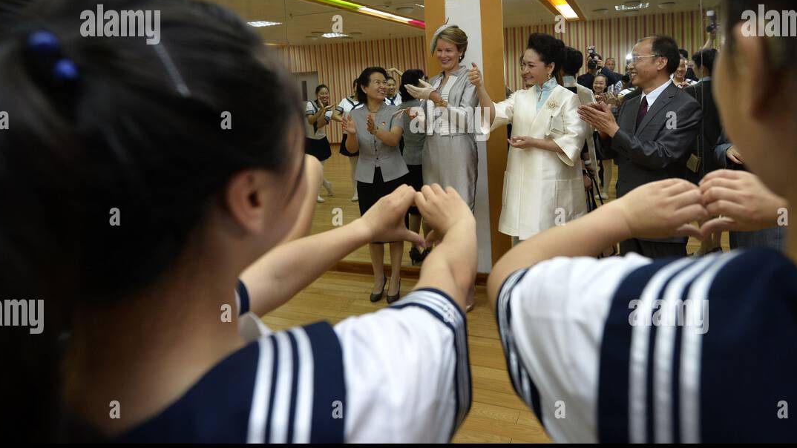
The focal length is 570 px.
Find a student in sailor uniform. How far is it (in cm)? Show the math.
Pixel: (220, 240)
Edges: (35, 13), (413, 441)
Size in pixels = sqrt((413 - 35)**2 + (441 - 13)**2) = 571 px
Real size ~ 42.0 cm
Depth = focal length * real size / size in pixels = 570 * 42.0 / 571 = 41.9 cm
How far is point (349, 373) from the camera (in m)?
0.430
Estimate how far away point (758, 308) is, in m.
0.373
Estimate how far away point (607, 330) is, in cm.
41.5
